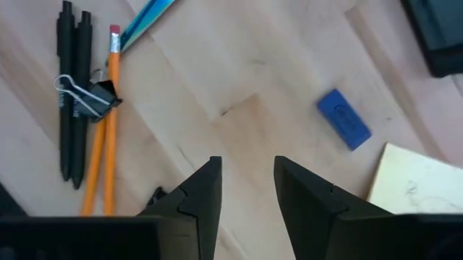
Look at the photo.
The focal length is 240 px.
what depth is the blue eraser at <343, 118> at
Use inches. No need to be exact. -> 7 inches.
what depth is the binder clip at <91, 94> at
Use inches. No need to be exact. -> 7 inches.
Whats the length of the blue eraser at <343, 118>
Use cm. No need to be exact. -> 5 centimeters.
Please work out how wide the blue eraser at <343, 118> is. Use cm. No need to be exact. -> 2 centimeters.
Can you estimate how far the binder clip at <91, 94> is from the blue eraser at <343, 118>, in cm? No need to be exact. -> 20 centimeters.
